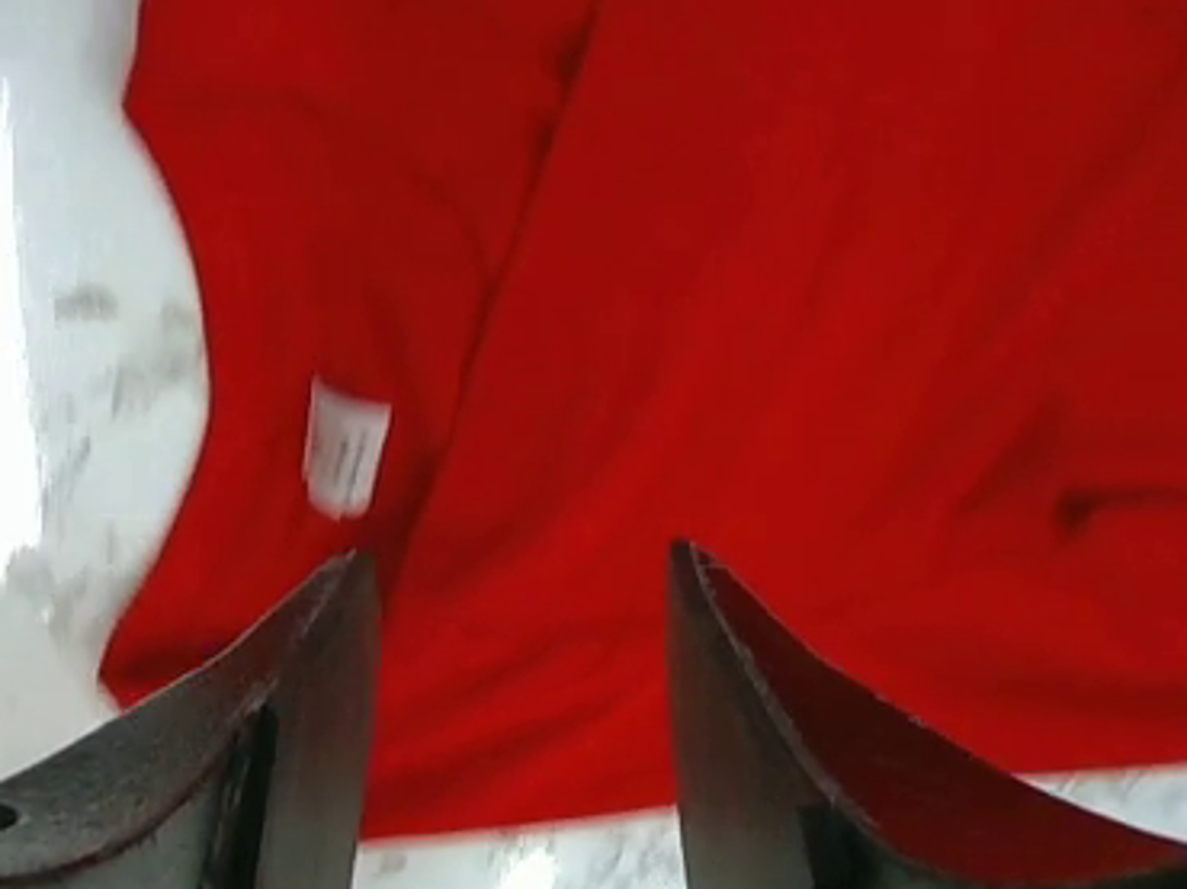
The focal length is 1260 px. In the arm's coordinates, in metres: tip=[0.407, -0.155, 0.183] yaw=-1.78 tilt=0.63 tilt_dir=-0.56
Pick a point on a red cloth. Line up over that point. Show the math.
Red cloth: pixel (899, 123)
Where the gripper would land: (359, 303)
Offset right in the image ~ 0.136 m
Offset up in the image ~ 0.039 m
Image right, in the arm's axes = (cos(yaw), sin(yaw)) = (cos(-1.78), sin(-1.78)) = (-0.208, -0.978)
Image up, in the arm's axes = (-sin(yaw), cos(yaw)) = (0.978, -0.208)
Move = offset right * image right + offset up * image up = 0.136 * (-0.208, -0.978) + 0.039 * (0.978, -0.208) = (0.010, -0.141) m
Target = tip + move = (0.407, -0.155) + (0.010, -0.141) = (0.417, -0.296) m
Distance to move = sqrt(0.010**2 + (-0.141)**2) = 0.141 m
Lined up before the move (within 0.02 m)? 0.141 >= 0.02, so no
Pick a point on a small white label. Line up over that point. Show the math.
Small white label: pixel (351, 428)
Where the gripper would land: (359, 303)
Offset right in the image ~ -0.004 m
Offset up in the image ~ -0.029 m
Image right, in the arm's axes = (cos(yaw), sin(yaw)) = (cos(-1.78), sin(-1.78)) = (-0.208, -0.978)
Image up, in the arm's axes = (-sin(yaw), cos(yaw)) = (0.978, -0.208)
Move = offset right * image right + offset up * image up = -0.004 * (-0.208, -0.978) + (-0.029) * (0.978, -0.208) = (-0.028, 0.010) m
Target = tip + move = (0.407, -0.155) + (-0.028, 0.010) = (0.379, -0.145) m
Distance to move = sqrt((-0.028)**2 + 0.010**2) = 0.030 m
Lined up before the move (within 0.02 m)? 0.030 >= 0.02, so no
